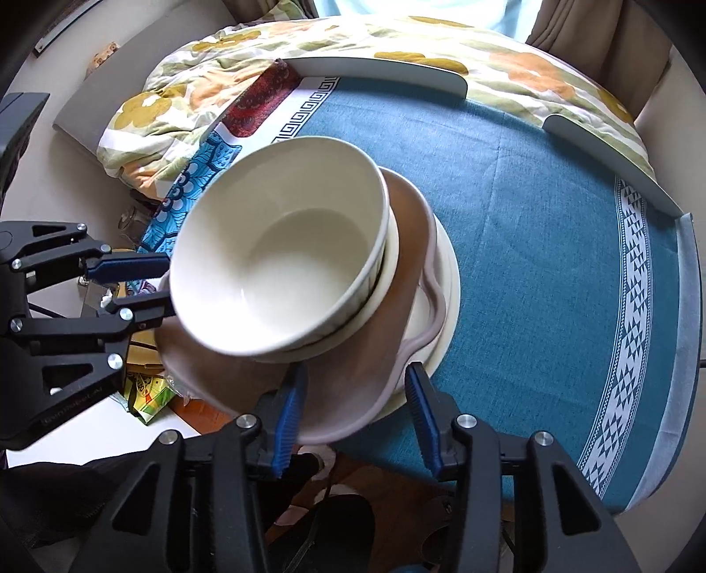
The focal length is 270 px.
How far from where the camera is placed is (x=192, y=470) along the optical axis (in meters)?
0.06

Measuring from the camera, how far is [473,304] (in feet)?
0.64

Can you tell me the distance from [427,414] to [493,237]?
0.18 metres

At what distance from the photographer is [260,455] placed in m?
0.07

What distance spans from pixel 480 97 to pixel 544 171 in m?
0.42

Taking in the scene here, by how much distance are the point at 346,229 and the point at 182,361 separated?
0.12 metres

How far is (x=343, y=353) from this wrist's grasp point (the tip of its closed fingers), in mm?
13

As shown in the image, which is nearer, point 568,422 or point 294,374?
point 294,374

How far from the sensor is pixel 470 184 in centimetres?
21.9

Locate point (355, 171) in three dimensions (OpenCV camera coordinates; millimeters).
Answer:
(0, -63, 121)

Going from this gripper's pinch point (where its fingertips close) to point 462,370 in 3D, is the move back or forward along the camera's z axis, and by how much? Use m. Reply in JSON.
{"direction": "forward", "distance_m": 0.055}

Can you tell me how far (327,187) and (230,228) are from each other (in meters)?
0.06

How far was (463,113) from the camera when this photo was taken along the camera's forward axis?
0.24m

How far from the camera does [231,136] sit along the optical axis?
277 mm

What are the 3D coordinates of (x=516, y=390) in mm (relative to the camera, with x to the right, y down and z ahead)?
(125, 69, 174)

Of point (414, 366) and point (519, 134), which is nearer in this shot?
point (414, 366)

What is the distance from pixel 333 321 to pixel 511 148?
0.28 meters

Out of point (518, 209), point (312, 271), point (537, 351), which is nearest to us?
point (312, 271)

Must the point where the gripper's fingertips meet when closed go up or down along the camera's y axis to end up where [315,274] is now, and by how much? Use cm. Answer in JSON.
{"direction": "up", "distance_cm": 5.1}

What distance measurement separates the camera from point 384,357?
117 mm

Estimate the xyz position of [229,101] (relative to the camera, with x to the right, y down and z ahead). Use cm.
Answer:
(-37.7, -60.5, 58.9)

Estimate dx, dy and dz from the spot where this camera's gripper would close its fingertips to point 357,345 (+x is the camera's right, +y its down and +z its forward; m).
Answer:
(0.000, -0.015, 0.002)

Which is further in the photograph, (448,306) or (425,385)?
(448,306)

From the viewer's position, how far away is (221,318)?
0.13 meters

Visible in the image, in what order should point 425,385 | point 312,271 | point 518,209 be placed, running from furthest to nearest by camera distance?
point 518,209 → point 312,271 → point 425,385

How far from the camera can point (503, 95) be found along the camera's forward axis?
0.45m

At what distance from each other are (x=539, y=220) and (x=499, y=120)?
13.9 centimetres
